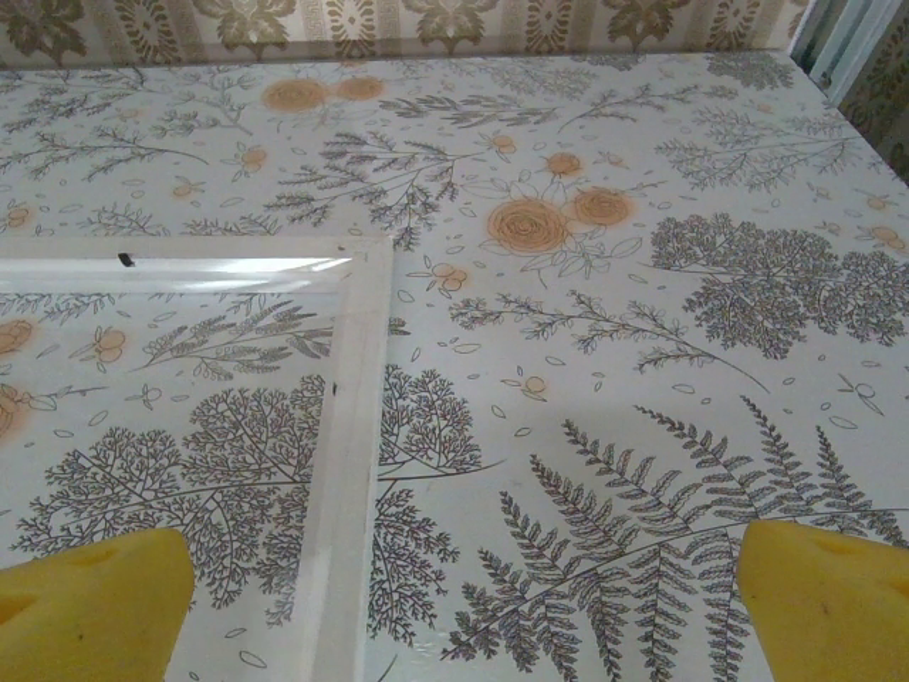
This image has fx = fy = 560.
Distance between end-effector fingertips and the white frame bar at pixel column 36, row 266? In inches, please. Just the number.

10

